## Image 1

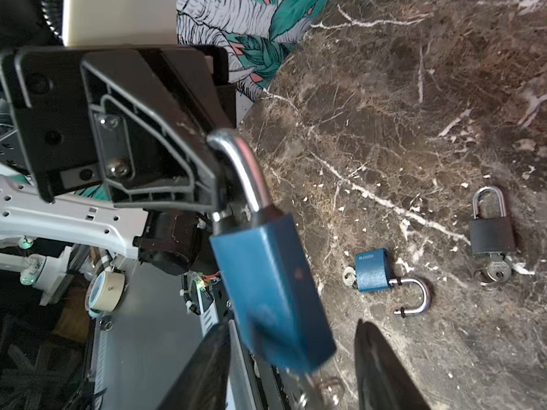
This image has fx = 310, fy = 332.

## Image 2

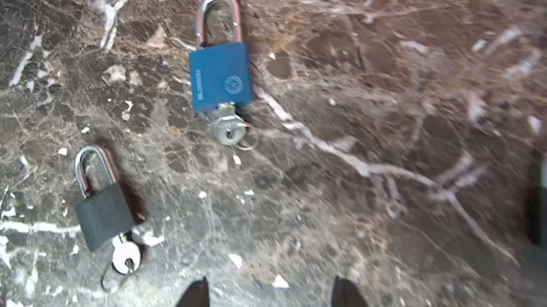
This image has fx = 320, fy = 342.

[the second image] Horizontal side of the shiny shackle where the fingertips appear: right
